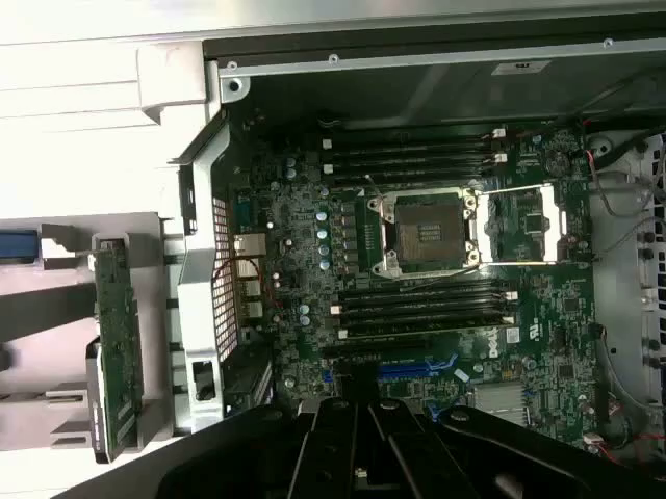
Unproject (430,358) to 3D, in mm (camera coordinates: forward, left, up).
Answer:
(354, -85, -90)

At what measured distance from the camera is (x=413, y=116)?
0.333 meters

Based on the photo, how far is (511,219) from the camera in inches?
13.86

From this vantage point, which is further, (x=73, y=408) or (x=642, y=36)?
(x=73, y=408)

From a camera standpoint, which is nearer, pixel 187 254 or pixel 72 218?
pixel 187 254

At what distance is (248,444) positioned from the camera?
0.298 ft

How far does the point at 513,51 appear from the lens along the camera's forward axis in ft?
0.661

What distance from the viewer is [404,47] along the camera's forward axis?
20.1 centimetres

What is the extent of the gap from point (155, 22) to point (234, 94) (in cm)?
22.9

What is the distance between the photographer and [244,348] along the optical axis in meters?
0.316

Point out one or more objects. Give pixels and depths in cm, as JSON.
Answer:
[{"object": "gray holder", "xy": [136, 230], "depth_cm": 36.0}, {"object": "graphics card", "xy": [118, 333], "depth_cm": 30.9}, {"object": "motherboard", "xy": [313, 261], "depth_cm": 35.0}]

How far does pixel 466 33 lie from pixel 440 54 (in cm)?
1.6

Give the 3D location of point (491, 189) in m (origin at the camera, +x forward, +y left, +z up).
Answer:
(0.349, -0.136, 0.055)

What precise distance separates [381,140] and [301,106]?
0.093 m

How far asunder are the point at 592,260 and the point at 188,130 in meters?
0.341

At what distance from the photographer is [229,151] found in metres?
0.246

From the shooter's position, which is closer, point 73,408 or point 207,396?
point 207,396

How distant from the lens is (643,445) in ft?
1.176
